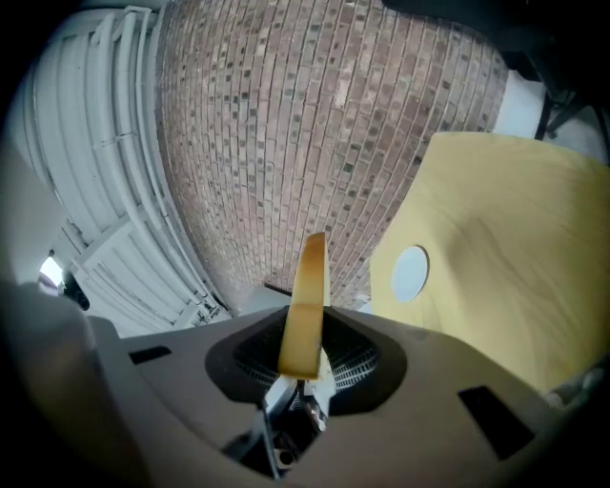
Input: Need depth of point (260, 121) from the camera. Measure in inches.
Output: 23.5 inches
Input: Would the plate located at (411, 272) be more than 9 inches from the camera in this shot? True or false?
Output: true
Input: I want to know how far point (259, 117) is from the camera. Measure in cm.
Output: 58.3 centimeters
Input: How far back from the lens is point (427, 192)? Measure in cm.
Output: 35.2 centimeters
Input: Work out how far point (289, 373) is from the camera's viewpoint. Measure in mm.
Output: 69 millimeters
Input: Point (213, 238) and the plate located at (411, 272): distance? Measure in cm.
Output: 167.1 centimeters
